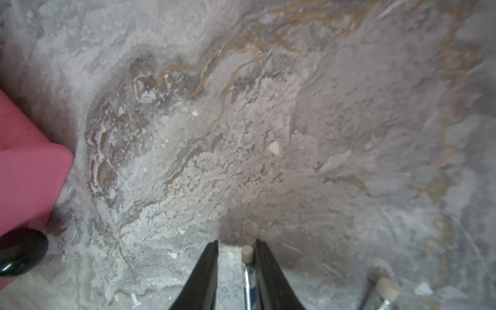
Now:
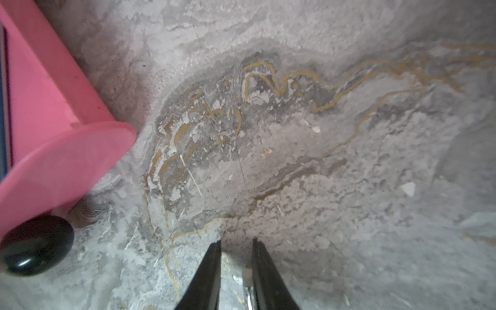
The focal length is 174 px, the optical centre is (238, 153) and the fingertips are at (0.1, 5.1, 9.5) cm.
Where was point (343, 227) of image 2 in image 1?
[234, 193]
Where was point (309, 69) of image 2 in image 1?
[177, 62]
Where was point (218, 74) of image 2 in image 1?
[116, 84]
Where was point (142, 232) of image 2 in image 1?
[98, 229]
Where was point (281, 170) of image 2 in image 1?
[178, 155]
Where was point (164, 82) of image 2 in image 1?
[81, 101]
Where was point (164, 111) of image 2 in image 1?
[87, 125]
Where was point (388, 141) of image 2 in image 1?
[249, 110]
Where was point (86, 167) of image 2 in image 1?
[43, 184]
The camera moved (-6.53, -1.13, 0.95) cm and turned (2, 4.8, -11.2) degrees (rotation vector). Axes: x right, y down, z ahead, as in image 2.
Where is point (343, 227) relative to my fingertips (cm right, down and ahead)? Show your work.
Match in image 1: (234, 193)
Lens distortion: small
With the camera's turn undone = (234, 193) rotated by (-2, -4.8, 11.2) degrees = (211, 197)
Disparity in x = 211 - 343 = -132 px
Pixels from centre = 211 - 238 = -27 px
Depth = (focal length · move right - pixels from centre · move ahead) / disparity = (174 · (-6.53) - (-27) · 0.95) / (-132) = (-1136.22 - (-25.65)) / (-132) = -1110.57 / (-132) = 8.4 cm
Right of the camera ≈ 5.2 cm
Down from the camera ≈ 3.4 cm
Offset = (right, down, depth) - fingertips = (5.2, 3.4, 8.4) - (0.1, 5.1, 9.5) = (5.1, -1.7, -1.1) cm
If I closed now, would that point be between the fingertips? no
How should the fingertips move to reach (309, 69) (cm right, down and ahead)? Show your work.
Match in image 1: (177, 62)
Lens distortion: small
With the camera's turn undone = (177, 62) rotated by (-2, -4.8, 11.2) degrees = (180, 56)
Disparity in x = 180 - 309 = -129 px
Pixels from centre = 180 - 238 = -58 px
Depth = (focal length · move right - pixels from centre · move ahead) / disparity = (174 · (-6.53) - (-58) · 0.95) / (-129) = (-1136.22 - (-55.1)) / (-129) = -1081.12 / (-129) = 8.4 cm
Right of the camera ≈ 3.5 cm
Down from the camera ≈ -3.7 cm
Offset = (right, down, depth) - fingertips = (3.5, -3.7, 8.4) - (0.1, 5.1, 9.5) = (3.4, -8.8, -1.1) cm
If I closed now, would that point be between the fingertips? no
